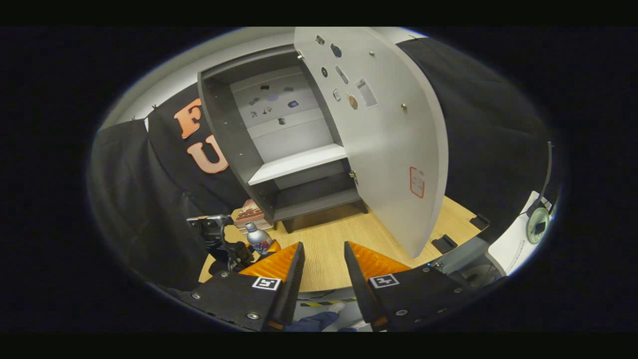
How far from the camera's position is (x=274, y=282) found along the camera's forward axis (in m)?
0.067

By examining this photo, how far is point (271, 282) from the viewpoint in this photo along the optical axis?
0.218 feet

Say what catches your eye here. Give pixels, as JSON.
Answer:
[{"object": "bottle", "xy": [257, 237]}]
